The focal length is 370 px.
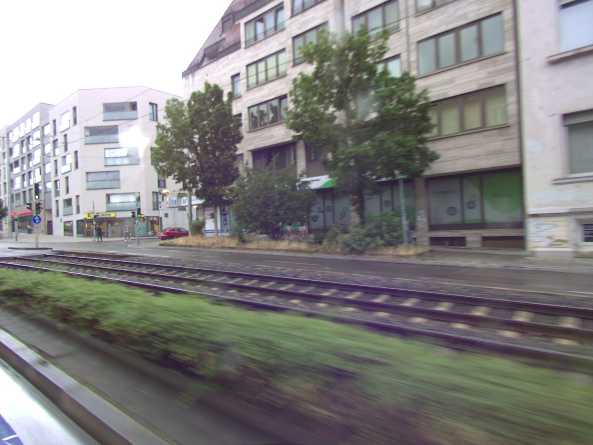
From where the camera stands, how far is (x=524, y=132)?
1428 cm

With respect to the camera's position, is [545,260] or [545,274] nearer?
[545,274]

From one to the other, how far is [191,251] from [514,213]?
1701 centimetres

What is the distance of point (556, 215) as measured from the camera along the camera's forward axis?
13.8 meters

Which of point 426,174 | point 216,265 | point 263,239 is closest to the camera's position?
point 216,265

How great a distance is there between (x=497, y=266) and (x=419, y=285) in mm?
6034

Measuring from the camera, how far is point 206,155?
23016 mm

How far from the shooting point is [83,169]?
151ft

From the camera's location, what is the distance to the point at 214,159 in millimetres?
23126

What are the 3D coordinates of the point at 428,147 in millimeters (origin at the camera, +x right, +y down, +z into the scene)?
(6256, -3452, 18014)

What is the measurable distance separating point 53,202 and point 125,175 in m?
15.5

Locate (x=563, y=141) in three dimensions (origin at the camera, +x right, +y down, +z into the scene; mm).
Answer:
(9391, -2791, 13682)

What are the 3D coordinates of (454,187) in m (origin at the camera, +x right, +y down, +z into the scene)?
(8.11, -1.78, 19.64)

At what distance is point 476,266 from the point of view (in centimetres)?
1363

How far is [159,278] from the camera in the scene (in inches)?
434

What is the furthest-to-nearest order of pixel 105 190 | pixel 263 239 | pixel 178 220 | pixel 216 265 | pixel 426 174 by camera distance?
pixel 178 220 > pixel 105 190 > pixel 263 239 > pixel 426 174 > pixel 216 265

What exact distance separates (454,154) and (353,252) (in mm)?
6900

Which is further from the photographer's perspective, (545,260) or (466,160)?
(466,160)

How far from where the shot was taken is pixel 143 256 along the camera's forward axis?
17.2 m

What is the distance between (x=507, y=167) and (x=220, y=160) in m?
15.8

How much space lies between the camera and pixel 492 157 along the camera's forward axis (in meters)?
17.3

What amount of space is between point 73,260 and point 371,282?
15.2 metres

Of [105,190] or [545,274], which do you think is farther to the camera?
[105,190]
